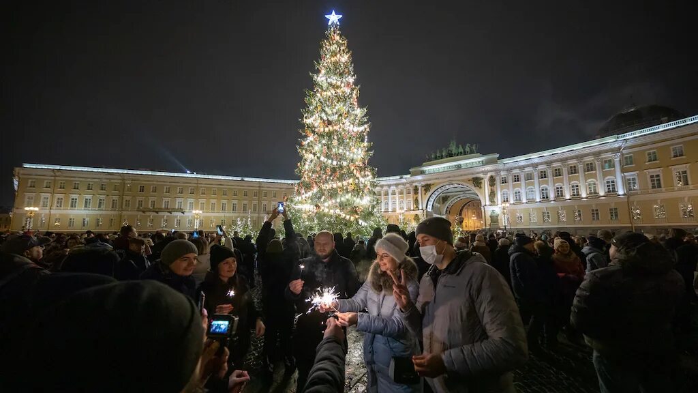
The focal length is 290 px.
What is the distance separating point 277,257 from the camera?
4.80m

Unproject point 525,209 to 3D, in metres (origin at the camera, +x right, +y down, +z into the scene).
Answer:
(26.20, 1.87, 42.81)

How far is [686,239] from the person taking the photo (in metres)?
8.14

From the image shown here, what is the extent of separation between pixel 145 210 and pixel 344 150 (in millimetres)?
46178

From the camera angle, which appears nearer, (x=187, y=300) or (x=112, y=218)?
(x=187, y=300)

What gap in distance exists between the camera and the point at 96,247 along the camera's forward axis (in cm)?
298

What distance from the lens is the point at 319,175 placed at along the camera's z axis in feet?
48.7

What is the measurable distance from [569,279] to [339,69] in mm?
13285

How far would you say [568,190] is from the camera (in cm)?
3925

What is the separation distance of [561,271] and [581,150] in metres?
42.2

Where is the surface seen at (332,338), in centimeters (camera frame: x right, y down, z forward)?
(-11, 96, 195)

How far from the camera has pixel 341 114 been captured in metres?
14.6

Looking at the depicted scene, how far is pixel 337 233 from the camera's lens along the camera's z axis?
28.6 feet

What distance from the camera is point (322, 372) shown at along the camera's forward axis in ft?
5.08

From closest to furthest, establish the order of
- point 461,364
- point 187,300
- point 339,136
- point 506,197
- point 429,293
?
point 187,300 → point 461,364 → point 429,293 → point 339,136 → point 506,197

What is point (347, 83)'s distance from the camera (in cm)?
1511

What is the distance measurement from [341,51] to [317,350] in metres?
15.9

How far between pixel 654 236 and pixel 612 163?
38.6 m

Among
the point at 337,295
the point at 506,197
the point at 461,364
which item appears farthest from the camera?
the point at 506,197

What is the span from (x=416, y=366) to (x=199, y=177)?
56.2 metres

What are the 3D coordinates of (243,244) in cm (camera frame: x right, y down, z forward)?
(-356, 162, 972)

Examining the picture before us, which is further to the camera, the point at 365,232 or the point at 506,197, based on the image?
the point at 506,197

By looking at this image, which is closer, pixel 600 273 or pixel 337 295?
pixel 600 273
